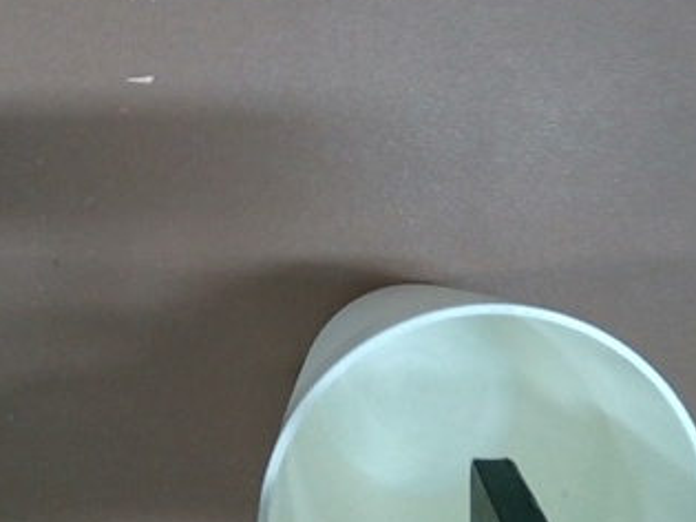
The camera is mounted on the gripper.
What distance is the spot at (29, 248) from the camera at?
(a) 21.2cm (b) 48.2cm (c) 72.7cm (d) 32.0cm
a
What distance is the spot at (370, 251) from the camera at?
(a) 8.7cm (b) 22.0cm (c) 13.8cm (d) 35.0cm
b
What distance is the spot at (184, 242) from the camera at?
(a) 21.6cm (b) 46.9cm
a
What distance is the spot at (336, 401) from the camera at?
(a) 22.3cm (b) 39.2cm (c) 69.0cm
a
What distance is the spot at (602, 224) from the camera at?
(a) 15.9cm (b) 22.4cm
b
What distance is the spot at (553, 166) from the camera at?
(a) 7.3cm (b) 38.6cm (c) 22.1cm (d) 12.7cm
c
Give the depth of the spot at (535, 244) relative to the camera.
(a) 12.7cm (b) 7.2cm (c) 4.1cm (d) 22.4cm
d
